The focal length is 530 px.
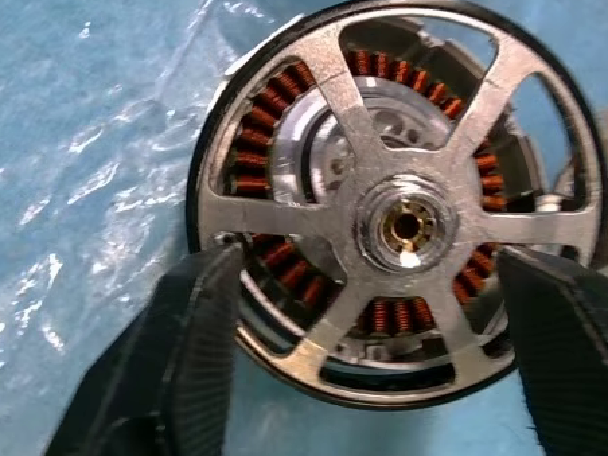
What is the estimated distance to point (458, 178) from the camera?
105 mm

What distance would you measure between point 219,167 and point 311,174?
0.75 inches

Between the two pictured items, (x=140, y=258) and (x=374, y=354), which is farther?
(x=140, y=258)

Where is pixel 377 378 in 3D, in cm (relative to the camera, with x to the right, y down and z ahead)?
(1.6, 3.2, 11.5)

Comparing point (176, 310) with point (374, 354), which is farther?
point (374, 354)

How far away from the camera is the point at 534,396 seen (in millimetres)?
88

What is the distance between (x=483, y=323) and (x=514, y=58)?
5.4 centimetres

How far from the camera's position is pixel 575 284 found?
7.7cm

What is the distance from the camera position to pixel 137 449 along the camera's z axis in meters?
0.062

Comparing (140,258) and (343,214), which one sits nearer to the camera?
(343,214)

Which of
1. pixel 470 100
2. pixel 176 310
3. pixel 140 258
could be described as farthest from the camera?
pixel 140 258

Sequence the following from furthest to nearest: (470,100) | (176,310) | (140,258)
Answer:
(140,258), (470,100), (176,310)

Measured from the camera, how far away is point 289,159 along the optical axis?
113mm

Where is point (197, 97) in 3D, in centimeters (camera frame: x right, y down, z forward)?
(-3.2, -3.9, 15.9)

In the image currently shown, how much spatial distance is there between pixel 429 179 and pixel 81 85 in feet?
0.335

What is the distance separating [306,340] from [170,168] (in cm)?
6.8

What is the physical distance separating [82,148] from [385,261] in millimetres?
90

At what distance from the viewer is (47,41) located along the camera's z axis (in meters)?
0.148

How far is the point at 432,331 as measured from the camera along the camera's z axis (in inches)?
4.39

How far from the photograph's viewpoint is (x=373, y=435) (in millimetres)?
153

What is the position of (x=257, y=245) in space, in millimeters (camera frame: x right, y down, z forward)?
(-10, 4, 114)

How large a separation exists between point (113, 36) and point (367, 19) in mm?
85

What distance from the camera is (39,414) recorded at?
0.127 m
